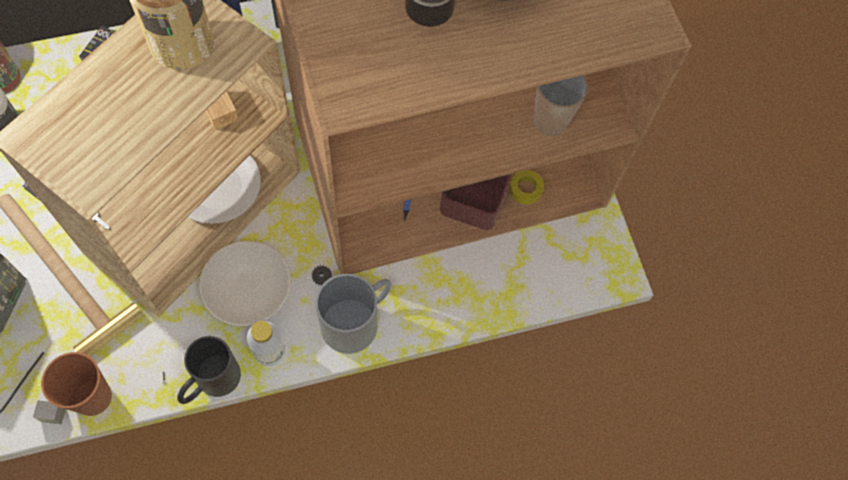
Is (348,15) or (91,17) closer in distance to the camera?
(348,15)

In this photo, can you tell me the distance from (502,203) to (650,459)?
1017 millimetres

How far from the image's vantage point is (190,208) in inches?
51.24

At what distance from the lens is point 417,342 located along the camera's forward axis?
56.49 inches

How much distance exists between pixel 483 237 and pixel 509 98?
260 mm

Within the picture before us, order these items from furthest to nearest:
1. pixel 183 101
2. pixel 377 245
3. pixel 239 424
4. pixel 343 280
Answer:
pixel 239 424
pixel 377 245
pixel 343 280
pixel 183 101

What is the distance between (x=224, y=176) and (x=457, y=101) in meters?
0.417

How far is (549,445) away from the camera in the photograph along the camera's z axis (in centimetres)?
224.1

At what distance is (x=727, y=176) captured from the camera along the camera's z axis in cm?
254.9

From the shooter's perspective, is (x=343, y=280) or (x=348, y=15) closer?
(x=348, y=15)

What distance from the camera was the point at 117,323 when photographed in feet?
4.596

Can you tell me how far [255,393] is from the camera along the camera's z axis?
4.578ft

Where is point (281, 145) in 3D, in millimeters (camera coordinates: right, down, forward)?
(-230, -152, 1484)

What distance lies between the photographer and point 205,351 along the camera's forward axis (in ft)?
4.513

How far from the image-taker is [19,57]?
160.6cm

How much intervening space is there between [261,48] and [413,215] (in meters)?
0.428

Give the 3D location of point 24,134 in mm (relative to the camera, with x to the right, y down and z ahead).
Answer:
(-491, -130, 1130)
